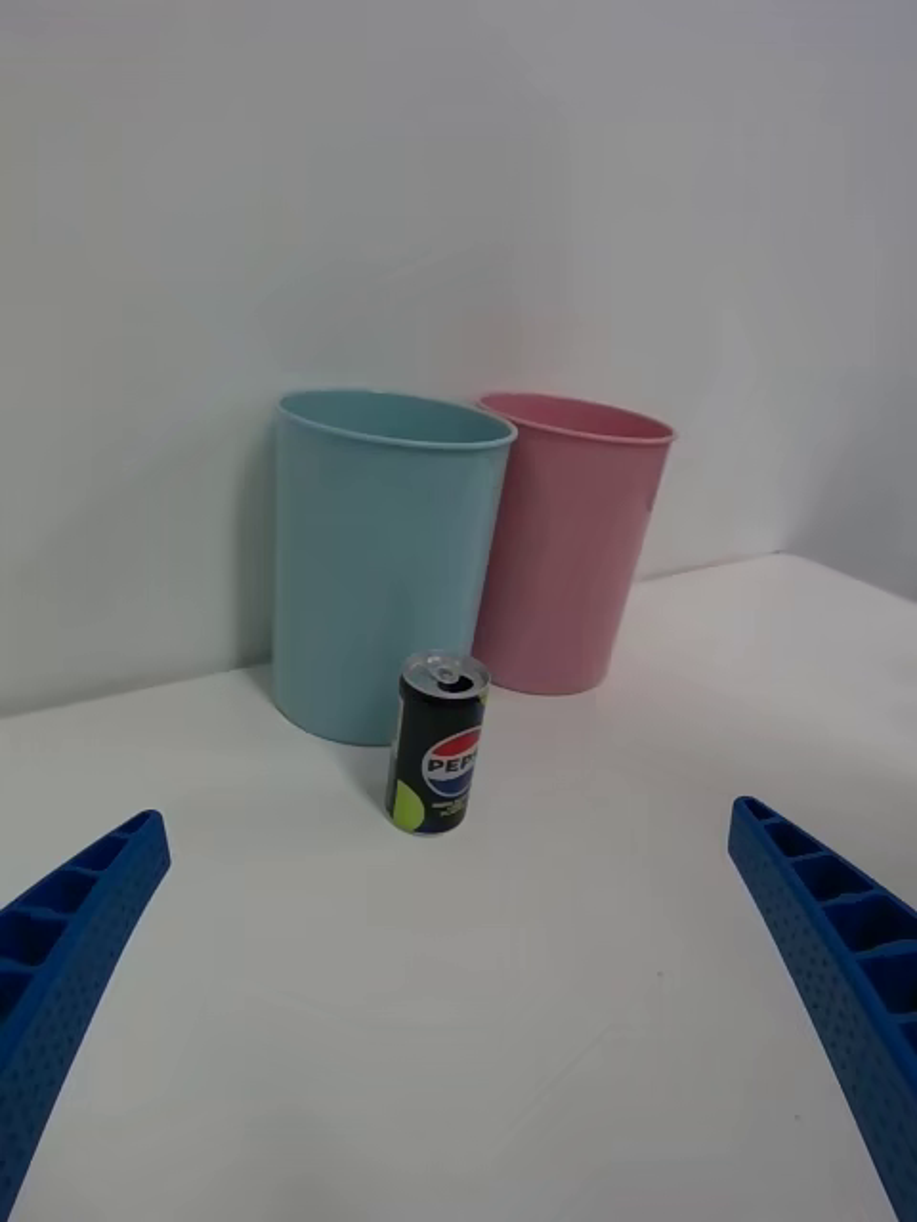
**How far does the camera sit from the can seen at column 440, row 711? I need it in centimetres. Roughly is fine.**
About 42 centimetres.

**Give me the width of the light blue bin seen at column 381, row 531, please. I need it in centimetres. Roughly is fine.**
I'd say 14 centimetres.

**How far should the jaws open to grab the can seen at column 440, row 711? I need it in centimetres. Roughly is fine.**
Around 5 centimetres across.

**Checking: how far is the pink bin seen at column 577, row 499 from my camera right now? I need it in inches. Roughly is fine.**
The depth is 22 inches.

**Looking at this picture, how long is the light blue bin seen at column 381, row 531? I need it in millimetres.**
around 265 millimetres

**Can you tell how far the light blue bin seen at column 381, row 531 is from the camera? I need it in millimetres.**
I'd estimate 468 millimetres.

